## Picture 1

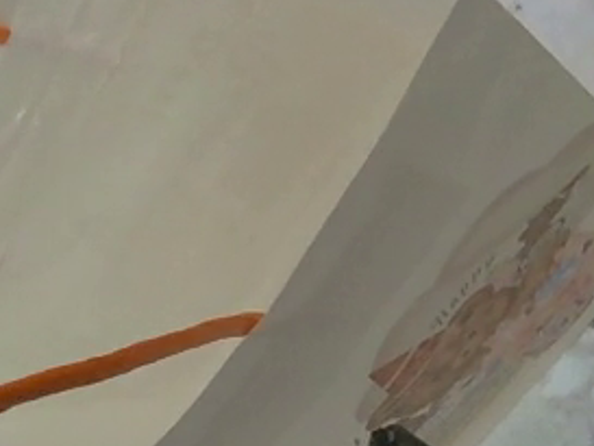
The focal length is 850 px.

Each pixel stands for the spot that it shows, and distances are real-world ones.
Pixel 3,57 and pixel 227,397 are 0.116 meters apart.
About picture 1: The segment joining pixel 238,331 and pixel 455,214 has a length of 0.066 meters.
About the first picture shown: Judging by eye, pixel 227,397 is 0.174 meters from the camera.
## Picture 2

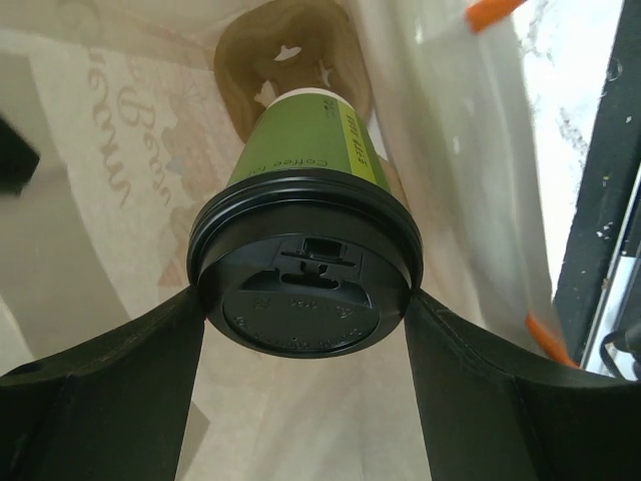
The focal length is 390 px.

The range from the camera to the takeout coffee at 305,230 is 0.113 meters.
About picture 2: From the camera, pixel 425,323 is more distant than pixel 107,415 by 0.039 meters.
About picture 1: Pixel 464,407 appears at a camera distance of 0.343 meters.
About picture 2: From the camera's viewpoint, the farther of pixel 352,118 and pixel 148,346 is pixel 352,118.
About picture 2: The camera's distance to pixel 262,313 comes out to 0.135 meters.
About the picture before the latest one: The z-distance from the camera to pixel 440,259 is 0.210 meters.
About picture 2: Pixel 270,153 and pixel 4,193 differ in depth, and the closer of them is pixel 4,193.
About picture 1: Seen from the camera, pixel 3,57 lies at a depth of 0.229 meters.
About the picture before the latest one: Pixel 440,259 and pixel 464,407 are 0.151 meters apart.
